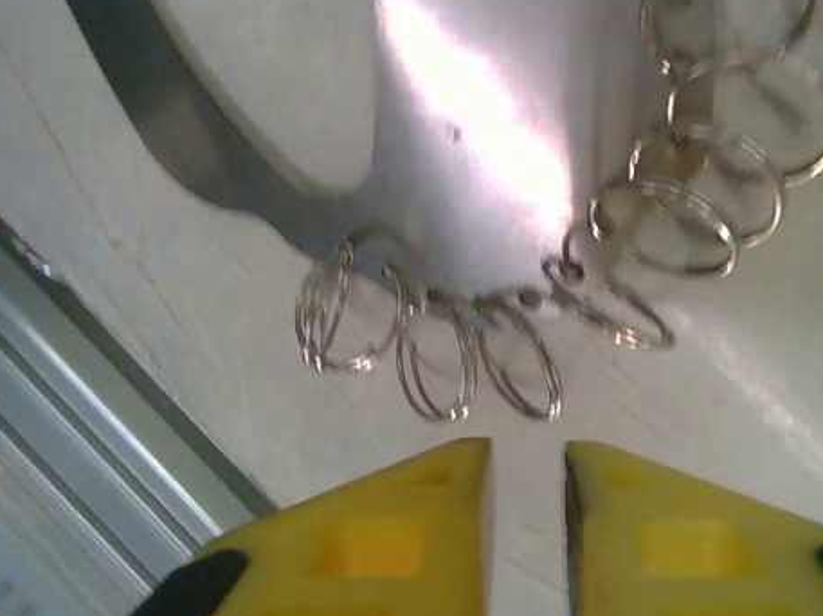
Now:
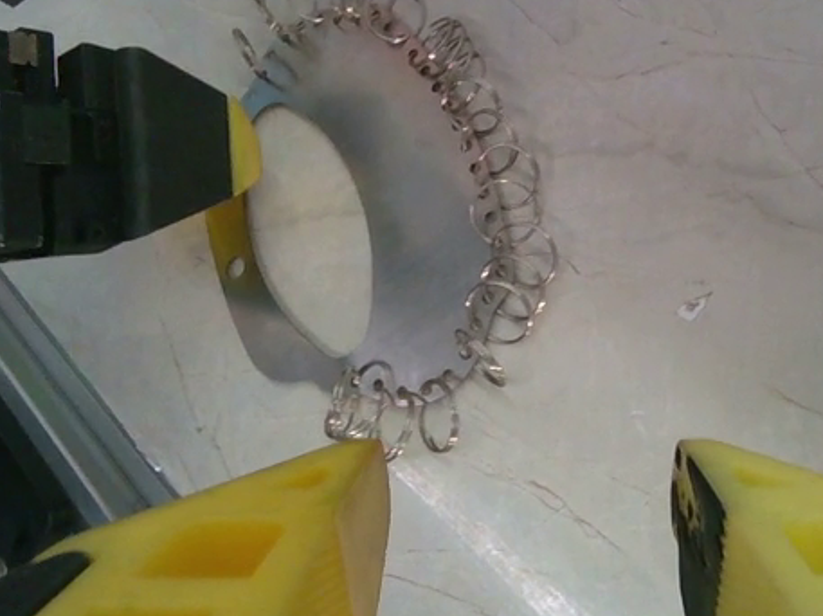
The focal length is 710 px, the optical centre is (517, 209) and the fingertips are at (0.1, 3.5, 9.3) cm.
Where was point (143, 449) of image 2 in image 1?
[27, 241]
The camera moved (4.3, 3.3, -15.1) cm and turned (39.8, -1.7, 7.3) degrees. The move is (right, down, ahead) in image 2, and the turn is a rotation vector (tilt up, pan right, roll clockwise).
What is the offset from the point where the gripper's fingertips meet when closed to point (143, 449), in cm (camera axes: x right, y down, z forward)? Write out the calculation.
In image 1: (27, 241)
Lens distortion: small
Without the rotation = (27, 241) rotated by (-39.8, 1.7, -7.3) degrees = (-77, 948)
Disparity in y = 948 − 449 = 499 px
Pixels from centre = 948 − 209 = 739 px
Depth = (focal length × move down − pixels from centre × move ahead) / disparity = (710 × 3.3 − 739 × (-15.1)) / 499 = (2343 − (-11158.9)) / 499 = 13501.9 / 499 = 27.1 cm
Right of the camera ≈ -14.5 cm
Down from the camera ≈ 9.3 cm
Offset = (right, down, depth) − fingertips = (-14.5, 9.3, 27.1) − (0.1, 3.5, 9.3) = (-14.6, 5.8, 17.8) cm
Is that point where the fingertips would close? no
